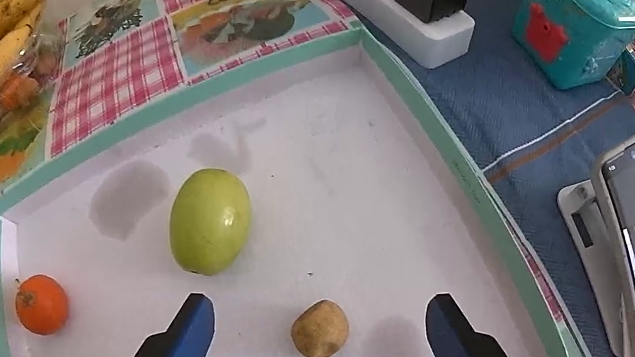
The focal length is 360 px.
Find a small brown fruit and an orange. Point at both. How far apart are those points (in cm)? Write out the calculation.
Small brown fruit: pixel (320, 330), depth ≈ 14.3 cm
Orange: pixel (40, 299), depth ≈ 14.9 cm
Difference in the image plane ≈ 15.3 cm
Depth difference = 14.9 - 14.3 = 0.6 cm
Distance = sqrt(difference in the image plane^2 + depth difference^2) = sqrt(15.3^2 + 0.6^2) = 15.3 cm
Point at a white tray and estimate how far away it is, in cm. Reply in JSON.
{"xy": [363, 219], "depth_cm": 18.3}
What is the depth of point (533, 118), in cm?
20.6
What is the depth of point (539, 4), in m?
0.19
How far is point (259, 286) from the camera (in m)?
0.17
